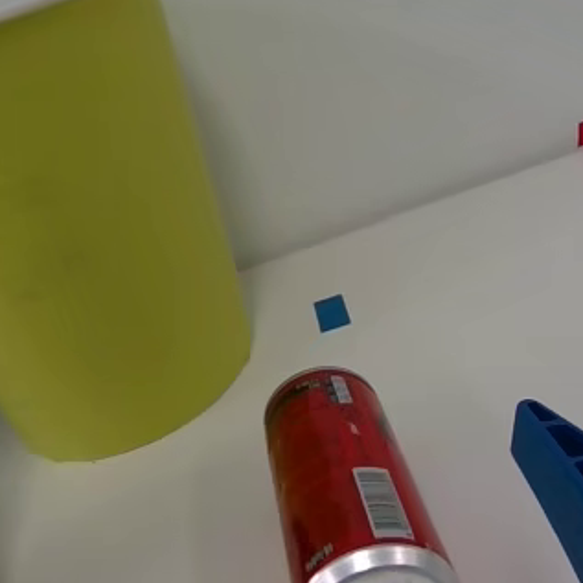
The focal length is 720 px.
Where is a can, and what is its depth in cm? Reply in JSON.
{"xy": [355, 517], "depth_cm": 22.8}
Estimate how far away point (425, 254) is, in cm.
47.3
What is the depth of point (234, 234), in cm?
53.6
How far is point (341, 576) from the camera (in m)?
0.216
